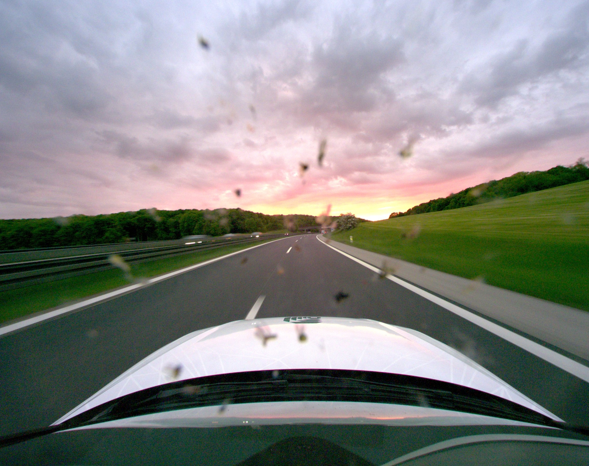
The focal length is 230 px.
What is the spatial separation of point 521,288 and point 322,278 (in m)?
4.90

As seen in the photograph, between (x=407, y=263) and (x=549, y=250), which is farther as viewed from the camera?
(x=407, y=263)

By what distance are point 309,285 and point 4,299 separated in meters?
6.60

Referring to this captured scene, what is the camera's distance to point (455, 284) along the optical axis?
6.05m

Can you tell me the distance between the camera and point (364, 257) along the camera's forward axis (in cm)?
1241

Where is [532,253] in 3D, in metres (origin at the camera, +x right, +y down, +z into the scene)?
(8.45, 0.73, 7.93)

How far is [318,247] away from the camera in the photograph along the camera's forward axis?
69.3 ft

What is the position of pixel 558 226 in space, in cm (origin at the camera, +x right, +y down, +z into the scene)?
(1622, -38, 1366)

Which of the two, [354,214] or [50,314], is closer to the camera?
[50,314]

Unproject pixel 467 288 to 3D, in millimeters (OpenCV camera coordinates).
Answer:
(4384, 1366, 5700)

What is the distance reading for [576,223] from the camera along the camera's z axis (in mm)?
13950

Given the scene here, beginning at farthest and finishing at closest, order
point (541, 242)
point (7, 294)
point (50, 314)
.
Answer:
point (541, 242) → point (7, 294) → point (50, 314)

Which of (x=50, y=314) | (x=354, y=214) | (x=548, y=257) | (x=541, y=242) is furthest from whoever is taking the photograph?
(x=354, y=214)

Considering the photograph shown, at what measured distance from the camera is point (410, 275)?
293 inches

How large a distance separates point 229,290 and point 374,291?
3.72 m

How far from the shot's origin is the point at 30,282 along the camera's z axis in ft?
16.1

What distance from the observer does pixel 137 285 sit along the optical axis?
6.75 m

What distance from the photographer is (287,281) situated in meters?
6.96

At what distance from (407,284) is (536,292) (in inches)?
104

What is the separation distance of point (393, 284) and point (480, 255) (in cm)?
634

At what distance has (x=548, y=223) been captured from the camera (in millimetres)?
15411

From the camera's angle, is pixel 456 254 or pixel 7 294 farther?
pixel 456 254

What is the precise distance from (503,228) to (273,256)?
16.8 metres
